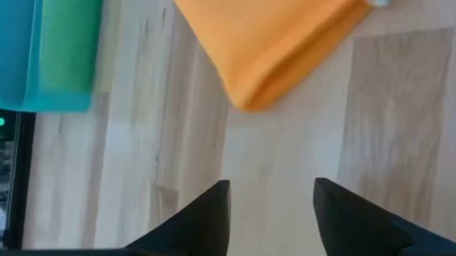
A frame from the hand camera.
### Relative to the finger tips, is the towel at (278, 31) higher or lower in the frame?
higher

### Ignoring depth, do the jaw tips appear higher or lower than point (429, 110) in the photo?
lower

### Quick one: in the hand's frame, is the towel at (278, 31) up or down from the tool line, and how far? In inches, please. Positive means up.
2.3

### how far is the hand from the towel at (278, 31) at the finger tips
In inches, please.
4.5

